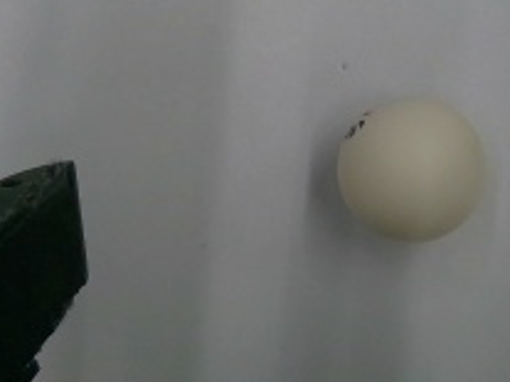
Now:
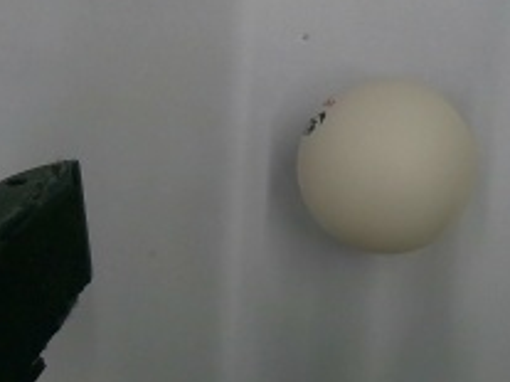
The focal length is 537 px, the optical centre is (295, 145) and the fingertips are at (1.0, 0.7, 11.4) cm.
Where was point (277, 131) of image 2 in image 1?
[317, 142]
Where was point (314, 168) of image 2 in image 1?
[352, 164]
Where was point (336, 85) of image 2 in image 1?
[371, 104]
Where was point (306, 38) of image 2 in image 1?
[345, 67]
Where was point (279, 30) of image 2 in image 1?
[321, 61]
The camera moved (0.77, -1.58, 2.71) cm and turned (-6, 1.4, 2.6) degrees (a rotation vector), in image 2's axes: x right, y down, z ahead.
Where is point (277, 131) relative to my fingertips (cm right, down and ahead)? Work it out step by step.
Match in image 1: (317, 142)
Lens distortion: small
Corrected for the turn = (317, 142) rotated by (6, -1.4, -2.6) degrees = (303, 85)
Disparity in y = 85 - 131 = -46 px
Pixels from centre = 85 - 145 = -60 px
Depth = (focal length · move down - pixels from centre · move ahead) / disparity = (537 · (-1.58) - (-60) · 2.71) / (-46) = (-848.46 - (-162.6)) / (-46) = -685.86 / (-46) = 14.9 cm
Right of the camera = (x - centre x) · depth / focal length = (277 - 295) · 14.9 / 537 = -0.5 cm
Down from the camera = (y - centre y) · depth / focal length = (131 - 145) · 14.9 / 537 = -0.4 cm
From the fingertips = (right, down, depth) - fingertips = (-0.5, -0.4, 14.9) - (1.0, 0.7, 11.4) = (-1.5, -1.1, 3.5) cm
Would the fingertips close on that exact spot? no
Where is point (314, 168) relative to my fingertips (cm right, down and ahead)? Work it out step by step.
Match in image 1: (352, 164)
Lens distortion: small
Corrected for the turn = (352, 164) rotated by (6, -1.4, -2.6) degrees = (338, 105)
Disparity in y = 105 - 168 = -63 px
Pixels from centre = 105 - 145 = -40 px
Depth = (focal length · move down - pixels from centre · move ahead) / disparity = (537 · (-1.58) - (-40) · 2.71) / (-63) = (-848.46 - (-108.4)) / (-63) = -740.06 / (-63) = 11.7 cm
Right of the camera = (x - centre x) · depth / focal length = (314 - 295) · 11.7 / 537 = 0.4 cm
Down from the camera = (y - centre y) · depth / focal length = (168 - 145) · 11.7 / 537 = 0.5 cm
From the fingertips = (right, down, depth) - fingertips = (0.4, 0.5, 11.7) - (1.0, 0.7, 11.4) = (-0.6, -0.2, 0.3) cm
Would the fingertips close on that exact spot? yes
